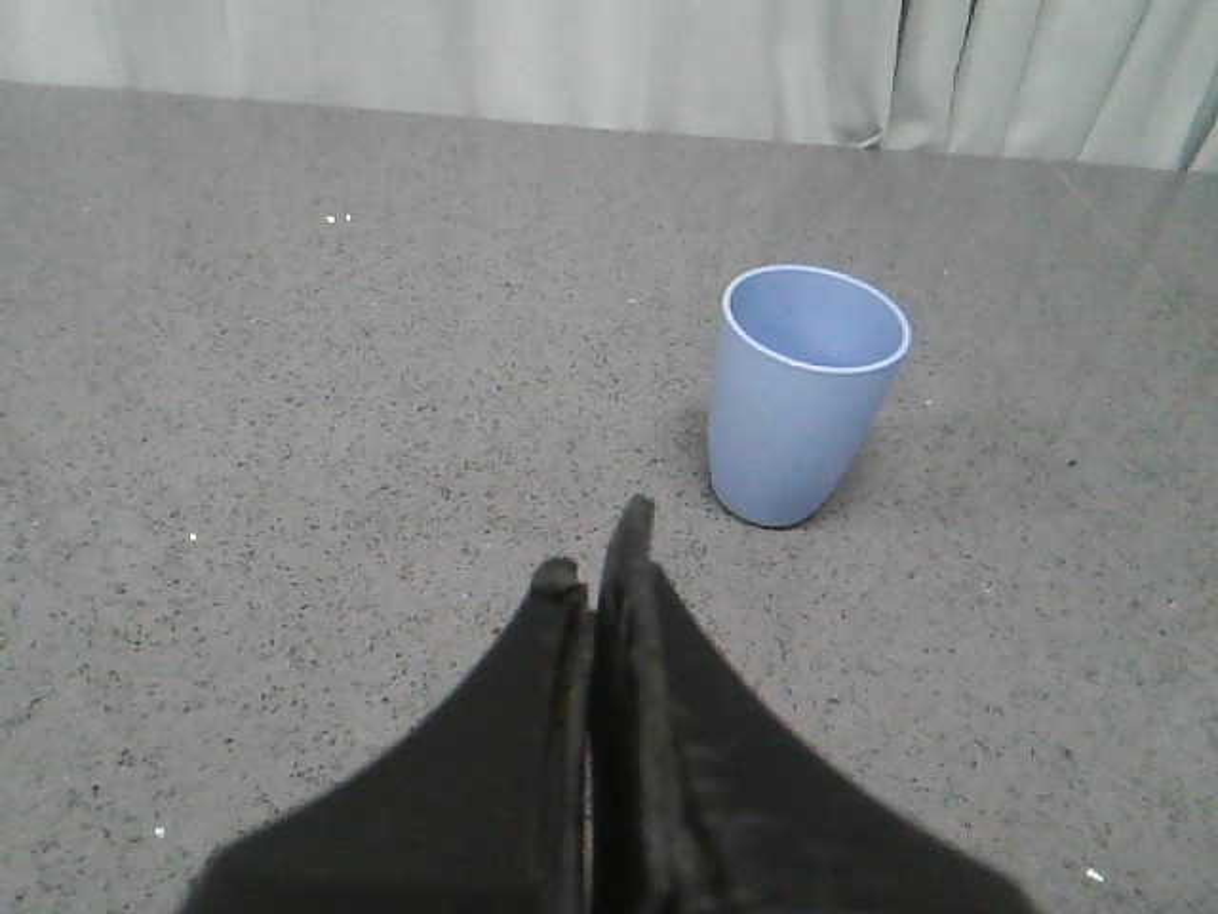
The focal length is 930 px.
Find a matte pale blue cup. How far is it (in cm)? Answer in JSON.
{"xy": [813, 343], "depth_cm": 43.9}
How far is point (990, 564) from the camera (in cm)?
43.5
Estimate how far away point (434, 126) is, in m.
0.739
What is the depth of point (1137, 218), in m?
0.735
